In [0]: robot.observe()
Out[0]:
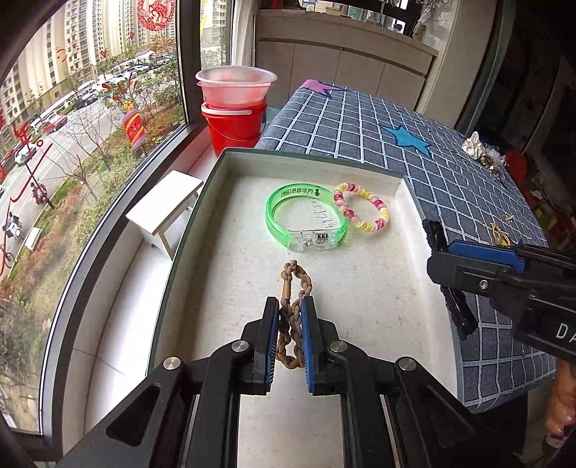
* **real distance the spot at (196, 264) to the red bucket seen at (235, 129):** 97 centimetres
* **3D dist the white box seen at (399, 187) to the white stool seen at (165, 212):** 69 centimetres
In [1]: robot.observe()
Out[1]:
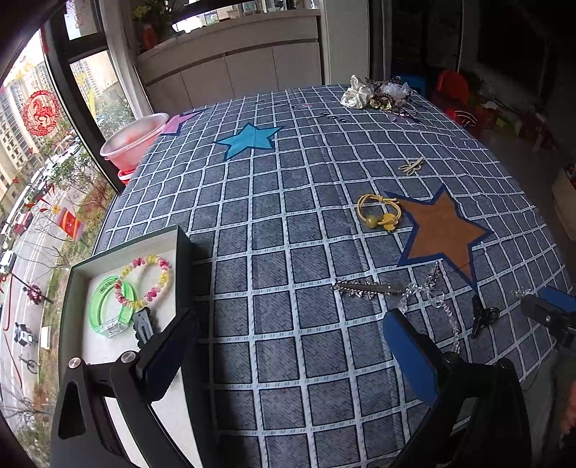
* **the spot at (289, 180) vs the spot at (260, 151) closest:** The spot at (289, 180)
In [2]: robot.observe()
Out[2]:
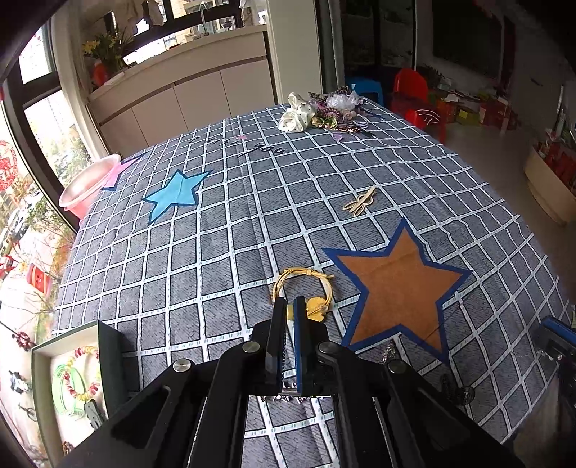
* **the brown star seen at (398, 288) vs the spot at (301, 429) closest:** The spot at (301, 429)
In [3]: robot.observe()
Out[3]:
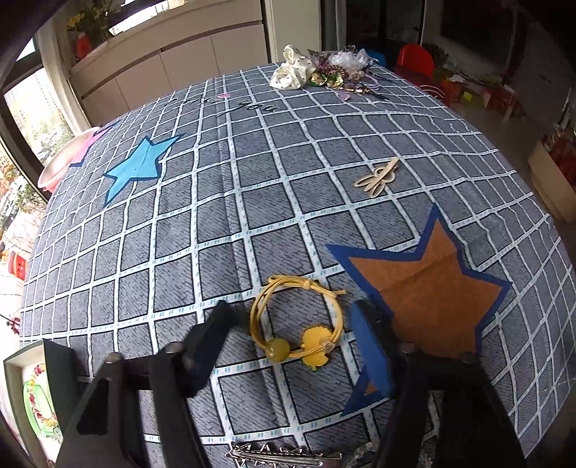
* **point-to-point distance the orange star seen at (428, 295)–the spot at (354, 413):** 9 centimetres
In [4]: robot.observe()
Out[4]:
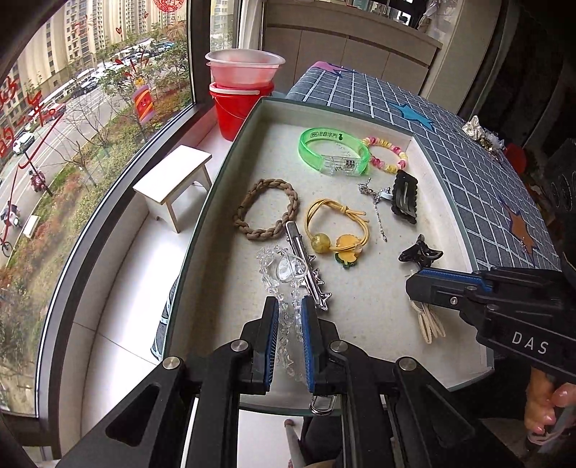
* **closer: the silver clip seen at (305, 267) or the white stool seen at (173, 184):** The silver clip
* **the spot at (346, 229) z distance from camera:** 17 centimetres
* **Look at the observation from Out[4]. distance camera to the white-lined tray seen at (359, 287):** 15 centimetres
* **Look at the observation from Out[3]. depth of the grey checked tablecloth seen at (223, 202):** 17 centimetres
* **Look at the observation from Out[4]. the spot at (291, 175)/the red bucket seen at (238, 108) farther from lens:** The red bucket seen at (238, 108)
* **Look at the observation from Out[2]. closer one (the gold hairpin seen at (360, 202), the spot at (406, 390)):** The spot at (406, 390)
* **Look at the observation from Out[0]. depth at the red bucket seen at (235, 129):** 93 centimetres
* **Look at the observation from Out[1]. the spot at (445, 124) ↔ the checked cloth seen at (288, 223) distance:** 47 centimetres
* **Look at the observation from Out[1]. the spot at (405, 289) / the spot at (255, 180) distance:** 23 centimetres
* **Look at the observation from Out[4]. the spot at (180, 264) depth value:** 72 centimetres
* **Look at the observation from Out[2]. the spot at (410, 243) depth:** 21 centimetres
